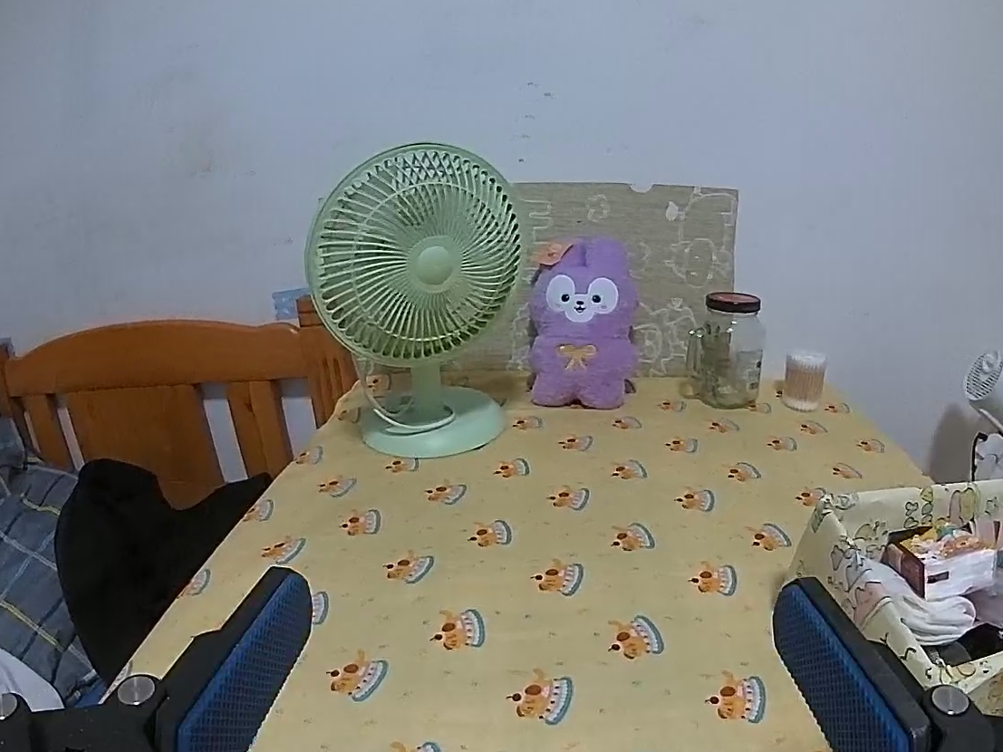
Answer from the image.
Suppose the picture is shown in a mirror. Does the wooden headboard @ <162, 396> then appear on the left? Return JSON. -> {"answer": "no"}
If this photo were rotated 90 degrees clockwise, would the patterned board @ <687, 251> end up nearer the bottom or top? Return JSON. -> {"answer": "bottom"}
Suppose the cotton-swab tub @ <805, 380> and a cup placed at the exact middle of the image trade positions. Which way does the cup travel, right or left? Return JSON. -> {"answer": "right"}
After turning the printed photo 360 degrees, which side of the purple plush bunny is the green desk fan on, right or left? Return JSON. -> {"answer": "left"}
